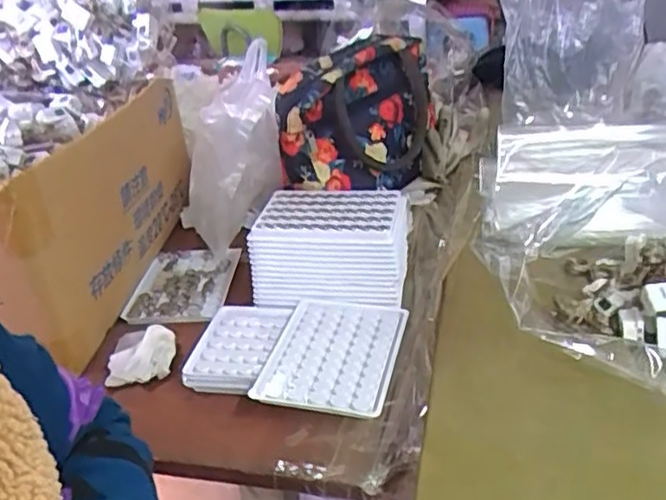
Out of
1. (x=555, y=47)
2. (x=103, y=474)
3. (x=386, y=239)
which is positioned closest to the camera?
(x=103, y=474)

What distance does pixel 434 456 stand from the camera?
388 mm

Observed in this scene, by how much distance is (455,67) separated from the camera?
1.003 m

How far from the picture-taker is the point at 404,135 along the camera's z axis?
0.753m

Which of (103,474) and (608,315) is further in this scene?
(608,315)

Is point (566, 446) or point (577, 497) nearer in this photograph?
point (577, 497)

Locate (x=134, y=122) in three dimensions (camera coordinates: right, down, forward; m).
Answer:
(-0.197, -0.126, 0.658)

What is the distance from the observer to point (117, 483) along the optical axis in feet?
1.054

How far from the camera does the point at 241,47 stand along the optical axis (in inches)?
91.98

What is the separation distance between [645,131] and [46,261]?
1.896 ft

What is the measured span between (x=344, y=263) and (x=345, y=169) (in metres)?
0.172

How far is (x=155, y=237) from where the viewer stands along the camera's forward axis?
27.52 inches

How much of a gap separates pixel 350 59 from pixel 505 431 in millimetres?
438

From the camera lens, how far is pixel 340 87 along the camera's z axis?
67.6 cm

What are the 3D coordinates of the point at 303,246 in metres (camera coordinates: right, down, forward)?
(-0.025, -0.003, 0.561)

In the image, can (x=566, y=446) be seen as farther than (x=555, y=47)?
No

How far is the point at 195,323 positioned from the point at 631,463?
36.6 cm

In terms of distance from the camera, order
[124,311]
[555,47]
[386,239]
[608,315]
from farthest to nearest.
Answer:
[555,47], [124,311], [386,239], [608,315]

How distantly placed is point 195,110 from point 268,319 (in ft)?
1.443

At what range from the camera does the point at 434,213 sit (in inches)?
28.18

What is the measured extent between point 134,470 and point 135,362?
7.63 inches

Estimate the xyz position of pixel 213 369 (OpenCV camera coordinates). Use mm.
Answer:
(-92, 92, 509)

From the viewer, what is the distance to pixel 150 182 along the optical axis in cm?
67.6
